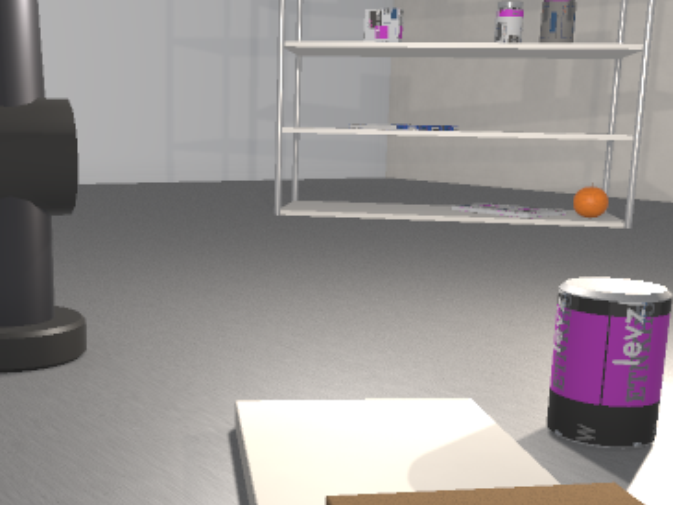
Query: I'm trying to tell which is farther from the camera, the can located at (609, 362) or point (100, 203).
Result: Point (100, 203)
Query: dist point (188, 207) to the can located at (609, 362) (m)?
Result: 1.82m
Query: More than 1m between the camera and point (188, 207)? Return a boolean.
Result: True
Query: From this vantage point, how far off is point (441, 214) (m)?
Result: 2.21m
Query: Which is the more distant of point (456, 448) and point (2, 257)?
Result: Point (2, 257)
